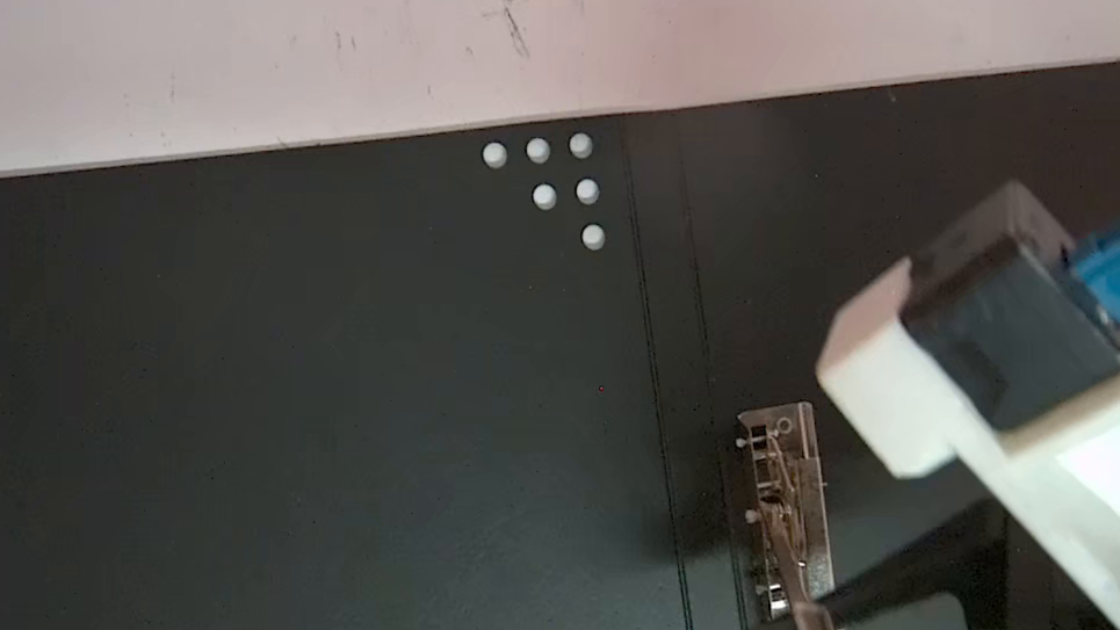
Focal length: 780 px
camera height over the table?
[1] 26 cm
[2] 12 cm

[1] 26 cm

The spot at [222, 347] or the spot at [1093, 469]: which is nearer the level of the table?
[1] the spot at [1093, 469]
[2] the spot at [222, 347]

[2] the spot at [222, 347]

